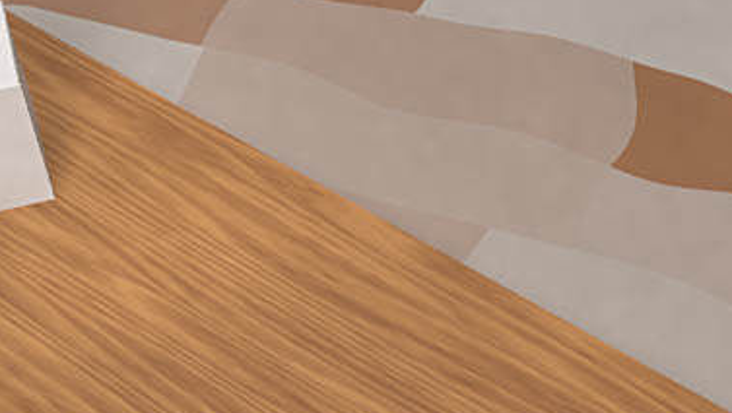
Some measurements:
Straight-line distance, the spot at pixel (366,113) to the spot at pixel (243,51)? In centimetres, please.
5.1 centimetres

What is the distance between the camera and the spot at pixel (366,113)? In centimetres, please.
34.1 centimetres

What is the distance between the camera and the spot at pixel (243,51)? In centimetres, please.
35.7 centimetres

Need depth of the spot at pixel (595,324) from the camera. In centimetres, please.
29.1 centimetres

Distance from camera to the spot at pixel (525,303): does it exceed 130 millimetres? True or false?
true

